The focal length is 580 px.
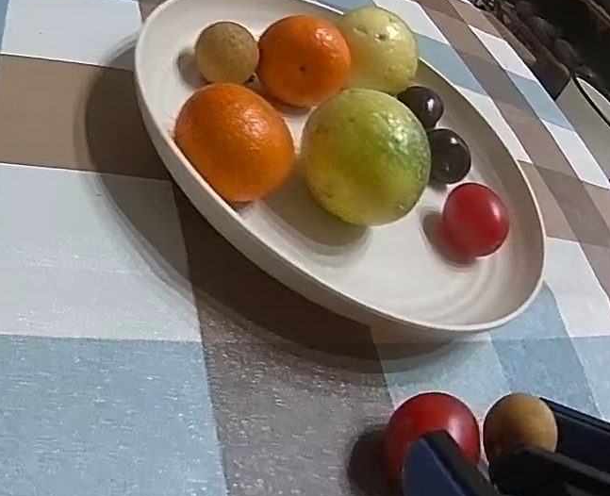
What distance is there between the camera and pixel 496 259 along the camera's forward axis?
0.851ft

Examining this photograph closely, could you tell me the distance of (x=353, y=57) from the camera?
263mm

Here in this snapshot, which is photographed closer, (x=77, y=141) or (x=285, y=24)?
(x=77, y=141)

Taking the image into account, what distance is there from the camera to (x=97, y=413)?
13.9cm

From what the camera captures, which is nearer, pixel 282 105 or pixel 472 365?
pixel 472 365

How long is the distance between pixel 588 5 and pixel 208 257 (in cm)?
166.6

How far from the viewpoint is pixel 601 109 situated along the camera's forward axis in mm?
1317

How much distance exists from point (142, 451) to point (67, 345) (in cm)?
3.6

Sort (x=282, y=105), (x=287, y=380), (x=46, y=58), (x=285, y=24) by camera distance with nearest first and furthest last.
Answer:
(x=287, y=380), (x=46, y=58), (x=285, y=24), (x=282, y=105)

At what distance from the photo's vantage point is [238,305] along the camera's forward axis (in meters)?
0.18

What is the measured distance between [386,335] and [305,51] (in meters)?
0.12

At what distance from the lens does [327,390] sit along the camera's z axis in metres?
0.18

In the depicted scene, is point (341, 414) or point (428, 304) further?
point (428, 304)

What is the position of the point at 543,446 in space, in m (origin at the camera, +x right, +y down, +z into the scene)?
(0.079, 0.060, 0.166)

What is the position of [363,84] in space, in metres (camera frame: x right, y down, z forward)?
(0.030, -0.077, 0.270)

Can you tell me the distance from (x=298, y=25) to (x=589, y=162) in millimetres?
326

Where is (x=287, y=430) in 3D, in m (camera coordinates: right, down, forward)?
(-0.004, 0.053, 0.164)

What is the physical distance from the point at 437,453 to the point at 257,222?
0.12 meters

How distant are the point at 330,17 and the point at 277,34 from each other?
2.95 inches

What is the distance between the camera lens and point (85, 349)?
0.15m

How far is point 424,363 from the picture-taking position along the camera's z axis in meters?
0.21

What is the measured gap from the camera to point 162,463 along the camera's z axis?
140mm

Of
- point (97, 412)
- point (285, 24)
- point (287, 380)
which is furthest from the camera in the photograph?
point (285, 24)
